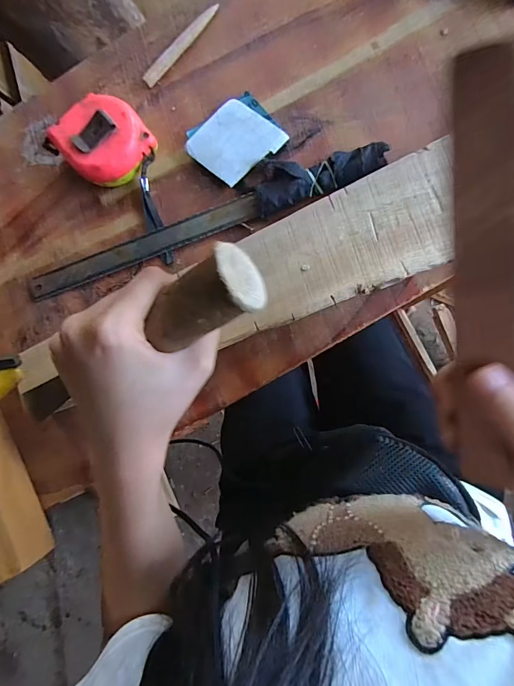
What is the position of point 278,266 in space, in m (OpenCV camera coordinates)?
(0.016, -0.056, 0.266)

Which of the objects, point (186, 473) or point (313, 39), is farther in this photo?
point (186, 473)

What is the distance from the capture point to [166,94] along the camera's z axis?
1.024 feet

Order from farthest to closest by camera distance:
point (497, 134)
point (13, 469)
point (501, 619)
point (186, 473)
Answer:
point (186, 473) → point (13, 469) → point (501, 619) → point (497, 134)

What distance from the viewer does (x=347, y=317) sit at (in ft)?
0.913

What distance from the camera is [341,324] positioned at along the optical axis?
0.915 ft

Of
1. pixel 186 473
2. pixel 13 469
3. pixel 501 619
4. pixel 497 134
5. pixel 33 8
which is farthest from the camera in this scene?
pixel 186 473

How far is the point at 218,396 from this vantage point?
11.27 inches

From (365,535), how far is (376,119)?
0.312 meters

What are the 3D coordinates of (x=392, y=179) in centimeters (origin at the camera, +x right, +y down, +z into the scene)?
(9.8, -11.8, 26.1)

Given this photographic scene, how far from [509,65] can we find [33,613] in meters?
1.677

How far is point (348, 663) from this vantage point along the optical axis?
177mm

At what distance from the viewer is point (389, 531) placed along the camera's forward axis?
245 millimetres

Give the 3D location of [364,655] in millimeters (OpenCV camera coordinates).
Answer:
(53, 154, 179)

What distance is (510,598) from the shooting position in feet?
0.595

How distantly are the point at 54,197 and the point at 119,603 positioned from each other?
13.12 inches

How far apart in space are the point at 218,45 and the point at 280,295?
229 millimetres

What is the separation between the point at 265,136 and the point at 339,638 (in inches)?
13.29

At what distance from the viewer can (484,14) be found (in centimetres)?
28.6

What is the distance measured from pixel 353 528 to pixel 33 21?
1.148 meters

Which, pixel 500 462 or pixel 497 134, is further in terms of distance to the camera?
pixel 500 462

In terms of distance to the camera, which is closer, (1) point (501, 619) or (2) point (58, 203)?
(1) point (501, 619)

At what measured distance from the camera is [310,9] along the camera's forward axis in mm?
305
